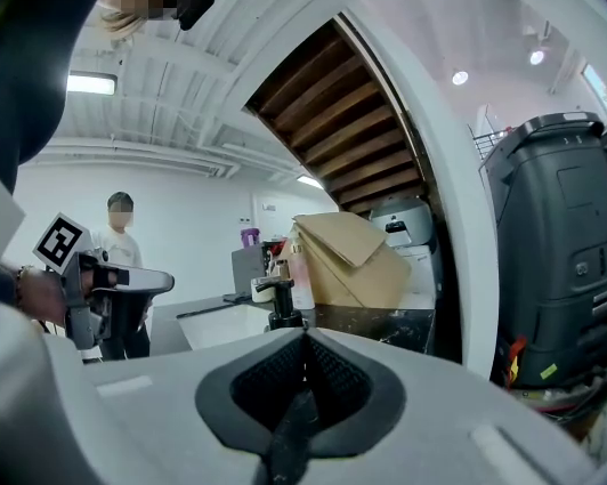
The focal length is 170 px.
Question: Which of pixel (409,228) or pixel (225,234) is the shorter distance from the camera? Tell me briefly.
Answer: Pixel (409,228), it seems.

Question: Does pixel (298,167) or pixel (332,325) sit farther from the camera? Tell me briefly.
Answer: That would be pixel (298,167).

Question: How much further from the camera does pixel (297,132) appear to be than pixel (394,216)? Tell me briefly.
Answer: Looks like 0.60 m.

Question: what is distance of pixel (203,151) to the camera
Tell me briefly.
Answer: About 2.13 m from the camera.

